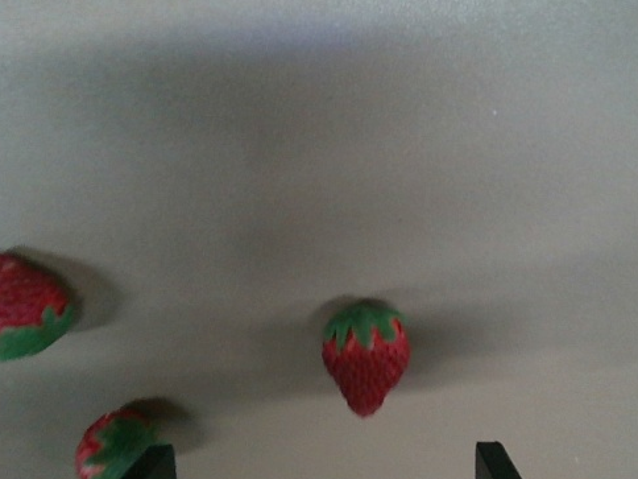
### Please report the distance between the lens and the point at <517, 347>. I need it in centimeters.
Looks like 19 cm.

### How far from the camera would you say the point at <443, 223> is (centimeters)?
Close to 18 cm.

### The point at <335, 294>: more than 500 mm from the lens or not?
No

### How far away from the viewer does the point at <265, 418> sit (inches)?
That's 8 in.

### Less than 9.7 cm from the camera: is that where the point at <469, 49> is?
No

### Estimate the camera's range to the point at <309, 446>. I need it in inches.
The point at <309, 446> sits about 9 in away.

